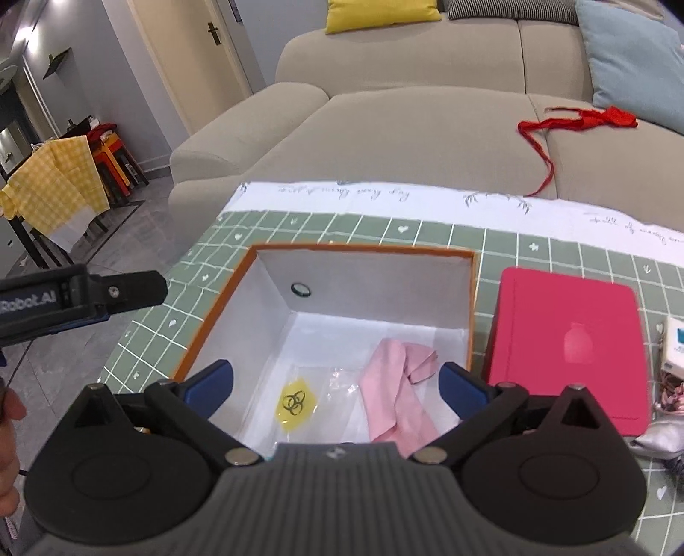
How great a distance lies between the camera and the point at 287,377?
1.118 ft

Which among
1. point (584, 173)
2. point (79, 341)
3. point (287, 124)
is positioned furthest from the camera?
point (79, 341)

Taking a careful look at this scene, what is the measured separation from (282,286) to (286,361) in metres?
0.085

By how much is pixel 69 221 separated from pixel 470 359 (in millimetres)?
2422

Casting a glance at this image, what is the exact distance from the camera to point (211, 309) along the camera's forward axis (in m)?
0.267

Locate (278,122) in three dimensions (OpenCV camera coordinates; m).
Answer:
(-0.188, -0.528, 0.919)

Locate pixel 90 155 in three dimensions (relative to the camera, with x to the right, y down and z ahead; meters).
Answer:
(-1.732, -0.926, 1.611)

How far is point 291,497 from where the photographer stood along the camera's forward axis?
45mm

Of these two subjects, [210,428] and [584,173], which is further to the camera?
[584,173]

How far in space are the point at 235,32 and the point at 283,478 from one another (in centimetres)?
322.2

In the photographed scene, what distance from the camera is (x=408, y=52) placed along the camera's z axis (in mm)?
887

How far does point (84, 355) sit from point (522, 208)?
1701 millimetres

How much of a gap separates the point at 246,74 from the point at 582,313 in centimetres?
321.3

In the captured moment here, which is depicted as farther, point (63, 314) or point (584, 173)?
point (584, 173)

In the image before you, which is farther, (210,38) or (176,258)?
(210,38)

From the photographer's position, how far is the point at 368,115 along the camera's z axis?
0.802 m

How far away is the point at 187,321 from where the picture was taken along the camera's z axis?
44.0cm

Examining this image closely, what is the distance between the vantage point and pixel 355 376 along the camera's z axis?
321 millimetres

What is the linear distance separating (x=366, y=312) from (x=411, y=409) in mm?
117

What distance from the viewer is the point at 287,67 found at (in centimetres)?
111.0

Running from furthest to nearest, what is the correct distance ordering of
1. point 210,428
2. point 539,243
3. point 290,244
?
point 539,243 → point 290,244 → point 210,428

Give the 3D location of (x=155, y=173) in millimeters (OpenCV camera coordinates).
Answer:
(-1547, -971, 2289)

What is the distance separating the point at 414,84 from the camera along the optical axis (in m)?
0.943
